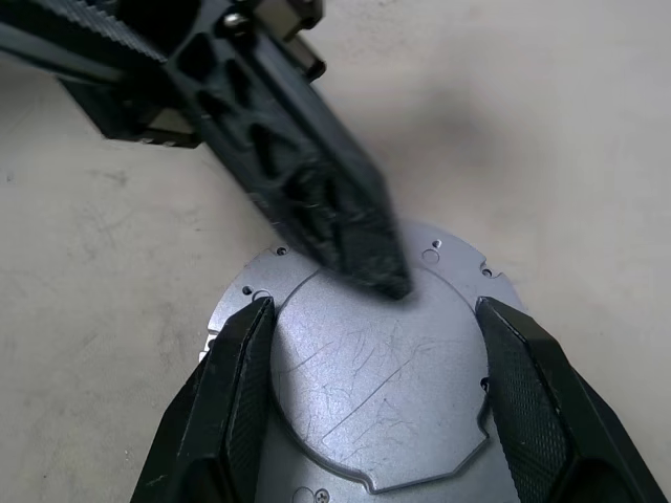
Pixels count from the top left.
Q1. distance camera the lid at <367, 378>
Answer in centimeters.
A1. 9.6

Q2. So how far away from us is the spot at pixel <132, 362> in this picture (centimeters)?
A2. 11.7

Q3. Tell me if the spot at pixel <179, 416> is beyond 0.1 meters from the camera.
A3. Nope.

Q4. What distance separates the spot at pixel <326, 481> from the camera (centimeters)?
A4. 8.6

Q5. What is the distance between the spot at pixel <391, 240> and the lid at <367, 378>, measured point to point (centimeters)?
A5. 3.3

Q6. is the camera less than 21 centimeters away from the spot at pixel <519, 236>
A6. Yep.

